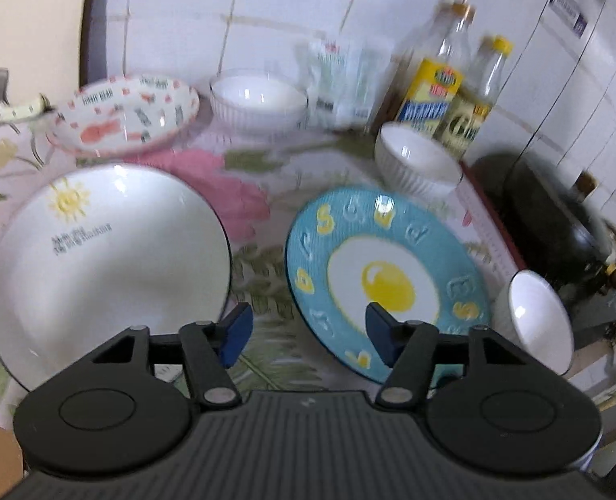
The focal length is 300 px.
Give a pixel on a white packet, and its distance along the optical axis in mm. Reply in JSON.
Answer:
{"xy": [339, 83], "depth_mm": 350}

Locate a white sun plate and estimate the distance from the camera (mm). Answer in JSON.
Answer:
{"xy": [105, 252], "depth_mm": 192}

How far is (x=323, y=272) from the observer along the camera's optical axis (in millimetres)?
254

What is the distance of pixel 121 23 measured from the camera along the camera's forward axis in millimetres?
263

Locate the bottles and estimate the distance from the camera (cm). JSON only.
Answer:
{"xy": [432, 90], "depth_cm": 34.4}

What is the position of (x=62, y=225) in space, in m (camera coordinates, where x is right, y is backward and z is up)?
(-0.200, -0.185, 0.018)

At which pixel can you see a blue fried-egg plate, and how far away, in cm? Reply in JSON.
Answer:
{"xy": [383, 280], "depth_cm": 27.0}

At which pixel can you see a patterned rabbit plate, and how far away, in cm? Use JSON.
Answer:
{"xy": [125, 111], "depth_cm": 31.8}

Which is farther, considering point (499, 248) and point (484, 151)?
point (484, 151)

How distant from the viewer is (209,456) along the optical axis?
43 mm

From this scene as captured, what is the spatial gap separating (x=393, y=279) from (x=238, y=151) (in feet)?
0.730

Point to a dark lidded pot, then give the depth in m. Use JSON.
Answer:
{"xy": [552, 220], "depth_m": 0.337}

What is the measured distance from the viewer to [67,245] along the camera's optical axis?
0.181 metres

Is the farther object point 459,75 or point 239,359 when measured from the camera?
point 459,75

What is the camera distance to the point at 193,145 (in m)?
0.318

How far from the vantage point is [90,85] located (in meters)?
0.292

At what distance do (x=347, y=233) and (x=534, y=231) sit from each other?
32.6 cm

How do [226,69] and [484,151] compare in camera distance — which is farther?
[484,151]

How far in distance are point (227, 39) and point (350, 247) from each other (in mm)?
319

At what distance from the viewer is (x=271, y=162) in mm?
335

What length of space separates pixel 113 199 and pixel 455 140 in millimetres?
464

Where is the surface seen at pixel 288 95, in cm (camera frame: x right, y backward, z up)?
(-2.5, -35.4, 20.0)

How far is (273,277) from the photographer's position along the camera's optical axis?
0.810 feet
